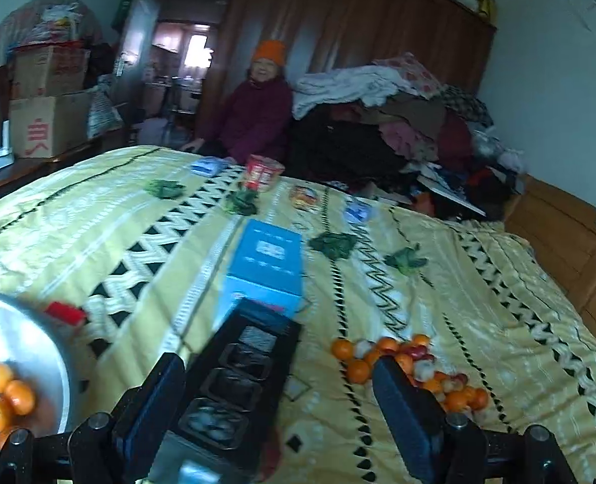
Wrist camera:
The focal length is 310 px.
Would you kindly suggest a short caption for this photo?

Fruit, greens and boxes laid out in a cluttered room

What depth does the camera see the orange cap @ (270, 51) at, in centimeters?

144.3

what is the distance from camera to the point @ (268, 265) minus the distance to the long black box @ (233, 396)
Give it in centimeters.

16.3

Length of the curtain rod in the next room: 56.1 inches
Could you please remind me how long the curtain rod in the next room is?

56.1 inches

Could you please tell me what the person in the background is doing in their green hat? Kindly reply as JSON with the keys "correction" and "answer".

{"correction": "The hat is orange, not green.", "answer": "The person is at the far side of the patterned cover, facing the camera."}

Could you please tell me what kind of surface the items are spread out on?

A patterned yellow fabric cover

